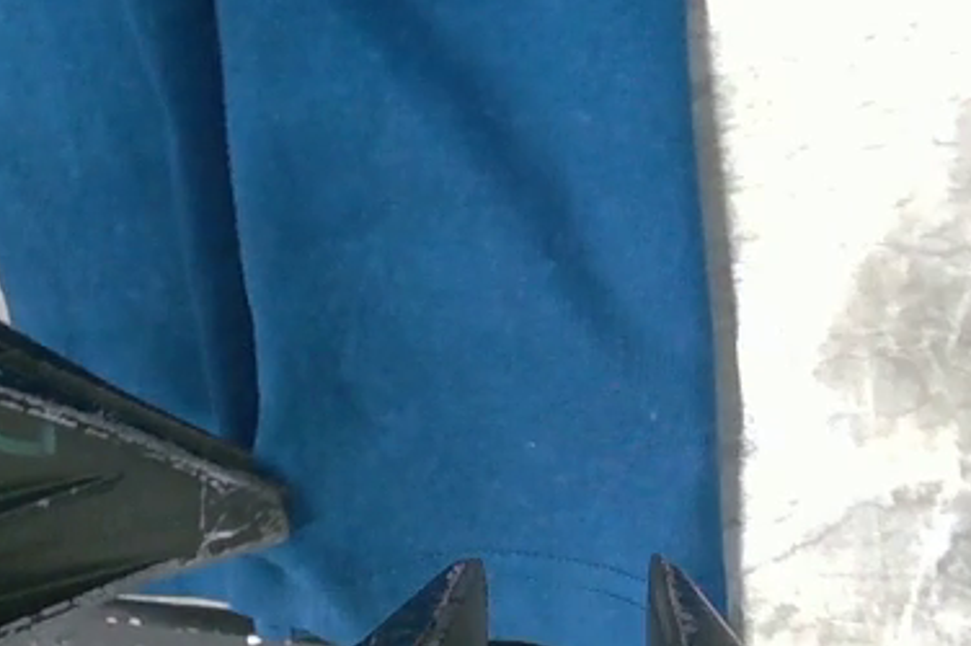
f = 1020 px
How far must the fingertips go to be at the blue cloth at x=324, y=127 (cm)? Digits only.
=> 12.7
